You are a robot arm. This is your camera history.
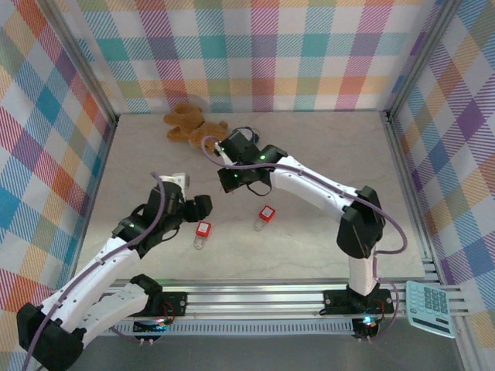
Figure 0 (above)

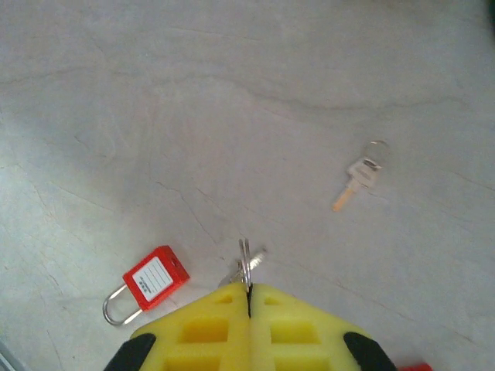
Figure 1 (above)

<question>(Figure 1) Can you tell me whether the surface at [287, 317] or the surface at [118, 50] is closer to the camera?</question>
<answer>the surface at [287, 317]</answer>
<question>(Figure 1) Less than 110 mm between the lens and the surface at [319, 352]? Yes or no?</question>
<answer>yes</answer>
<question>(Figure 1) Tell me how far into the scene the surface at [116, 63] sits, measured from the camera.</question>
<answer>~324 mm</answer>
